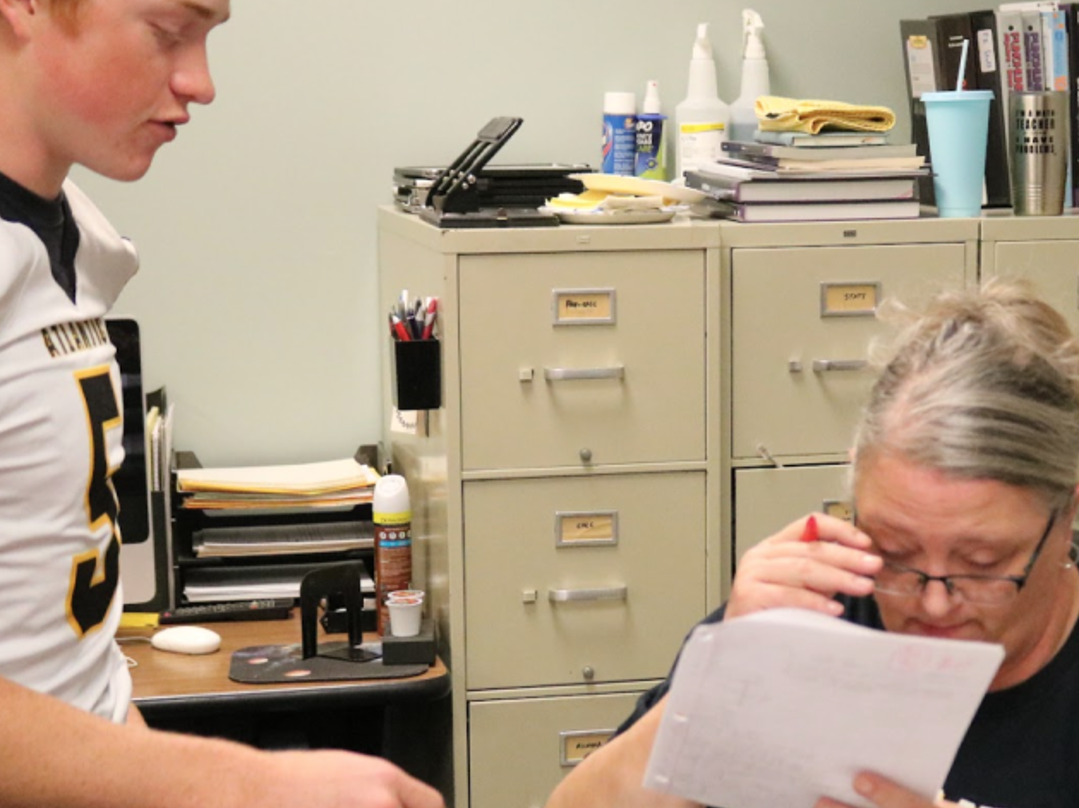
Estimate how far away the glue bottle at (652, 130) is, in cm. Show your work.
Endpoints: (649, 81), (657, 179)
Actual size ~ 17.2 cm
Apparent size = sqrt((657 - 649)**2 + (179 - 81)**2) = 98 px
Focal length ~ 1860 px
Depth = focal length * actual size / apparent size = 1860 * 17.2 / 98 = 326.4 cm
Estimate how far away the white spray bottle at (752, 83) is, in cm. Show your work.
Endpoints: (755, 10), (739, 141)
Actual size ~ 23.3 cm
Apparent size = sqrt((755 - 739)**2 + (141 - 10)**2) = 132 px
Depth = focal length * actual size / apparent size = 1860 * 23.3 / 132 = 328.3 cm
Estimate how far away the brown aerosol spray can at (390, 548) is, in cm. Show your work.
Endpoints: (387, 474), (386, 605)
Actual size ~ 20.2 cm
Apparent size = sqrt((387 - 386)**2 + (605 - 474)**2) = 131 px
Depth = focal length * actual size / apparent size = 1860 * 20.2 / 131 = 286.8 cm
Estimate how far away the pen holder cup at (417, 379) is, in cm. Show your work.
Endpoints: (416, 339), (419, 411)
Actual size ~ 10.5 cm
Apparent size = sqrt((419 - 416)**2 + (411 - 339)**2) = 72 px
Depth = focal length * actual size / apparent size = 1860 * 10.5 / 72 = 271.2 cm
